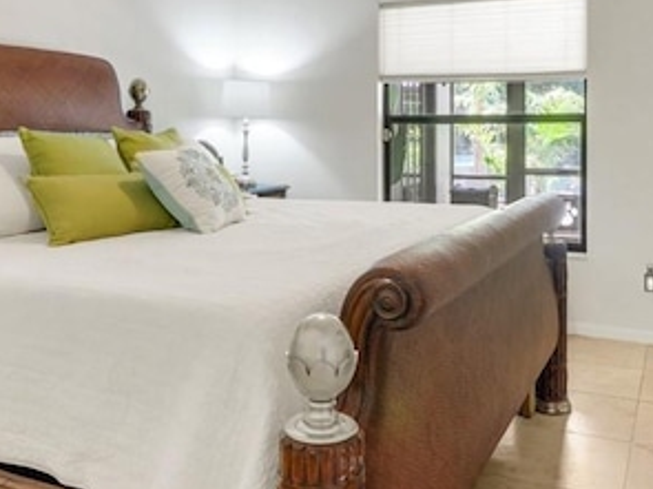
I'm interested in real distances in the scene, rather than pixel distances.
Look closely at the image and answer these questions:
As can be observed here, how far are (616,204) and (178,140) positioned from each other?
2.47 m

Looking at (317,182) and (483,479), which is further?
(317,182)

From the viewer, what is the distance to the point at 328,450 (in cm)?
107

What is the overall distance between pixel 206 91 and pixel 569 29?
7.89ft

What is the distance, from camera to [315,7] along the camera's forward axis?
14.5 ft

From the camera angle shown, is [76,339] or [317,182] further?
[317,182]

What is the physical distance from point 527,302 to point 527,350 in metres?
0.17

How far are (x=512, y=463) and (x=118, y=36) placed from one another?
3016mm

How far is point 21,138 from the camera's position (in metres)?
2.40

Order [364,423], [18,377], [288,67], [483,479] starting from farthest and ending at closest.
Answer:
1. [288,67]
2. [483,479]
3. [18,377]
4. [364,423]

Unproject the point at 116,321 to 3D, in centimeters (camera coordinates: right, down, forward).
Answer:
(-41, 15, 135)

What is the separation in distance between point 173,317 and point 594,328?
3215mm

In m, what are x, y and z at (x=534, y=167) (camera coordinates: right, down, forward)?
(1.31, -0.49, 4.05)

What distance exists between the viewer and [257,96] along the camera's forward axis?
4505 mm

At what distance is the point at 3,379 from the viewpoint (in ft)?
4.87

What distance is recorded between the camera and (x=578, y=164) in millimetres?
3900

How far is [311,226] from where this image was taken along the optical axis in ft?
7.78

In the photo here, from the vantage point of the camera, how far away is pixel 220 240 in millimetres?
2106

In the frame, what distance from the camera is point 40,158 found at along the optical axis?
2318 mm

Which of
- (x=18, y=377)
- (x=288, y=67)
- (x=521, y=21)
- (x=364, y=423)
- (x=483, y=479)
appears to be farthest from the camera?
(x=288, y=67)

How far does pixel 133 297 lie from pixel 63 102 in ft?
7.38

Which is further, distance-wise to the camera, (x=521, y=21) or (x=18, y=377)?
(x=521, y=21)

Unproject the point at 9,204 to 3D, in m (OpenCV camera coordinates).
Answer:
(-1.01, -0.14, 2.19)
